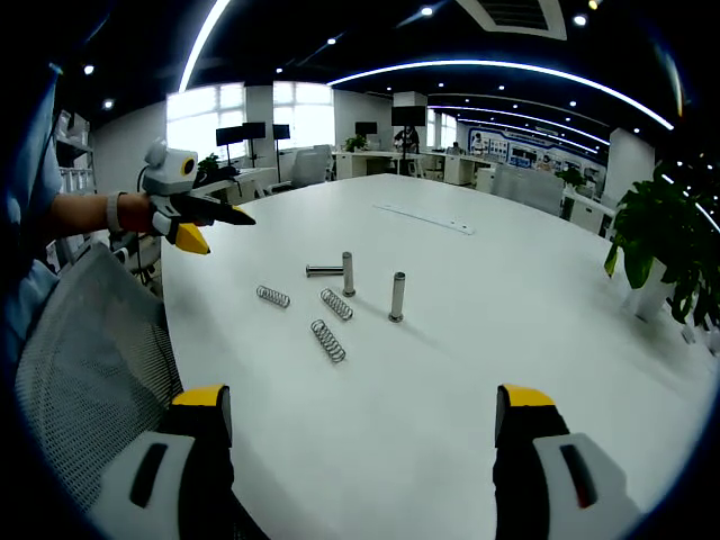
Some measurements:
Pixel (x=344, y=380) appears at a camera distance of 0.20 meters.
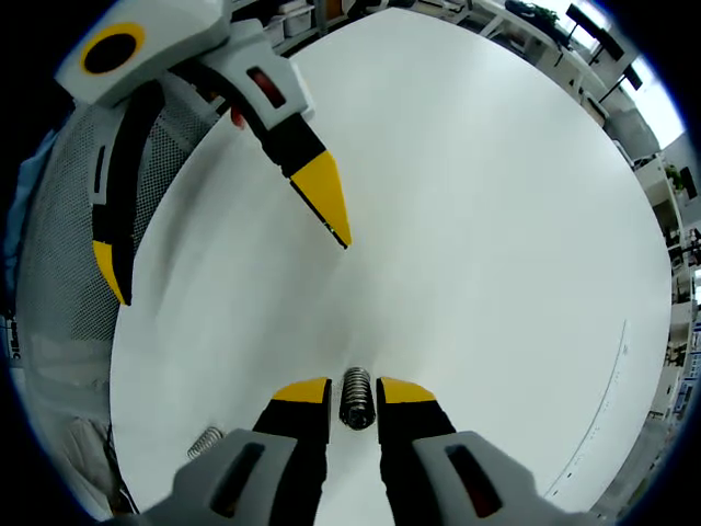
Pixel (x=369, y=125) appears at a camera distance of 0.17 meters.
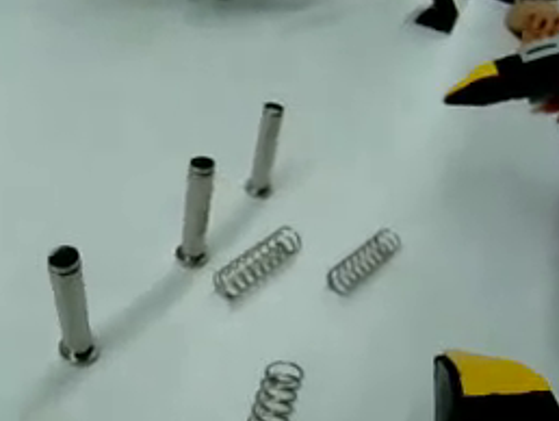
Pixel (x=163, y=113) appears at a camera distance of 0.35 meters.
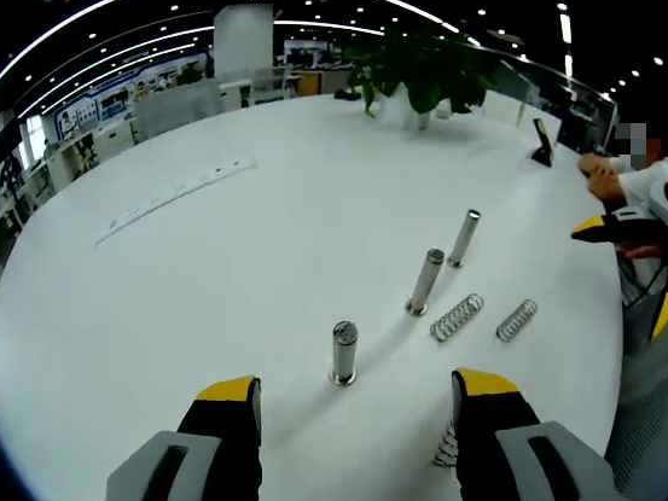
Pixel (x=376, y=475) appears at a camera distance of 0.10 meters.
